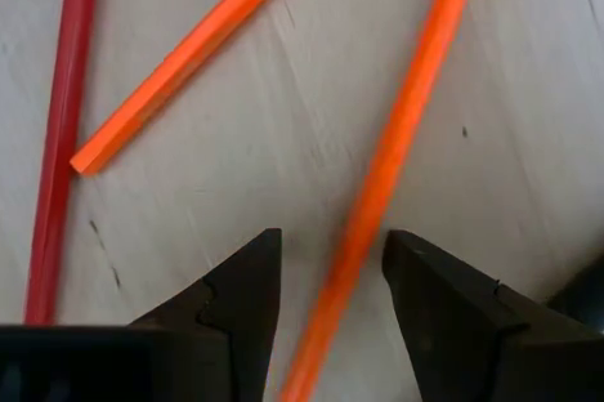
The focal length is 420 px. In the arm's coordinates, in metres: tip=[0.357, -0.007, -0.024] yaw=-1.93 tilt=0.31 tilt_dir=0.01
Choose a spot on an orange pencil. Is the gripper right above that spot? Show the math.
Orange pencil: pixel (394, 157)
Going straight down, the gripper lands at: (339, 246)
Gap right in the picture ≈ 0.012 m
Gap up in the picture ≈ 0.024 m
Picture right, in the arm's axes = (cos(yaw), sin(yaw)) = (cos(-1.93), sin(-1.93)) = (-0.352, -0.936)
Picture up, in the arm's axes = (-sin(yaw), cos(yaw)) = (0.936, -0.352)
Move = gap right × picture right + gap up × picture up = 0.012 × (-0.352, -0.936) + 0.024 × (0.936, -0.352) = (0.018, -0.020) m
Target = tip + move = (0.357, -0.007) + (0.018, -0.020) = (0.375, -0.027) m
Distance to move = √(0.018² + (-0.020)²) = 0.027 m
Lined up (within 0.02 m)? 0.027 ≥ 0.02, so no
